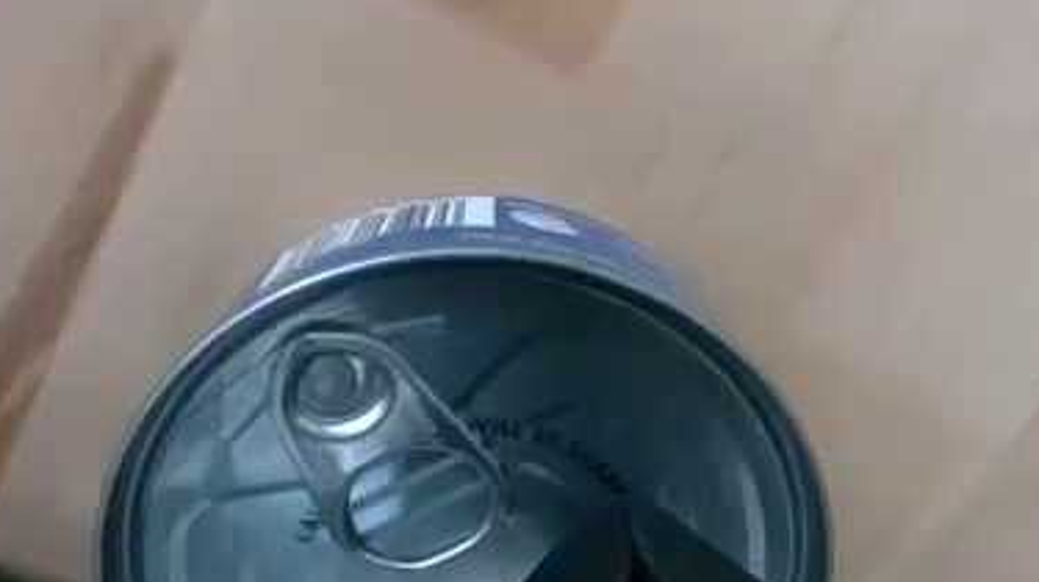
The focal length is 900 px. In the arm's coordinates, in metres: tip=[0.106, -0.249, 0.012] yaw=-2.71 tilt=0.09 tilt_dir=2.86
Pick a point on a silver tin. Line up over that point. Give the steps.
Silver tin: at (331, 425)
Going straight down, the gripper lands at: (608, 460)
Error right in the image ≈ -0.036 m
Error up in the image ≈ 0.014 m
Image right, in the arm's axes = (cos(yaw), sin(yaw)) = (cos(-2.71), sin(-2.71)) = (-0.908, -0.418)
Image up, in the arm's axes = (-sin(yaw), cos(yaw)) = (0.418, -0.908)
Move = error right × image right + error up × image up = -0.036 × (-0.908, -0.418) + 0.014 × (0.418, -0.908) = (0.039, 0.002) m
New position = tip + move = (0.106, -0.249) + (0.039, 0.002) = (0.145, -0.247) m
Length of the move = √(0.039² + 0.002²) = 0.039 m
Already lined up (within 0.02 m)? 0.039 ≥ 0.02, so no
